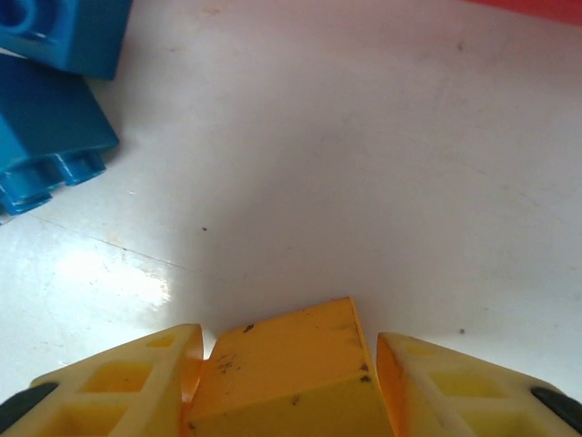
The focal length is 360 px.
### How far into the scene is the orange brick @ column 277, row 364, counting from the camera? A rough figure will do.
The camera is 8 cm from the orange brick @ column 277, row 364.

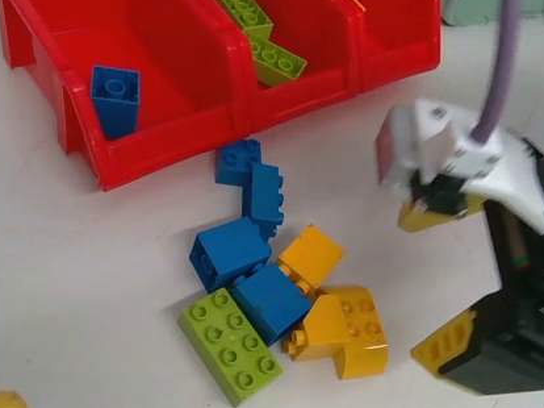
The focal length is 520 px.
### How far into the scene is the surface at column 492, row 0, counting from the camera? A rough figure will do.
The camera is 62 cm from the surface at column 492, row 0.

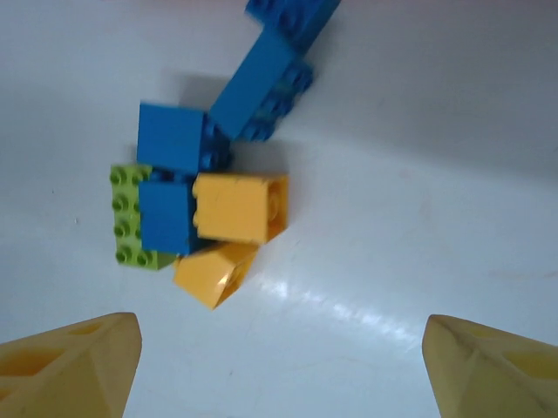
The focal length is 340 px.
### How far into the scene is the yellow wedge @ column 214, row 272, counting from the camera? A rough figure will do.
The camera is 18 cm from the yellow wedge @ column 214, row 272.

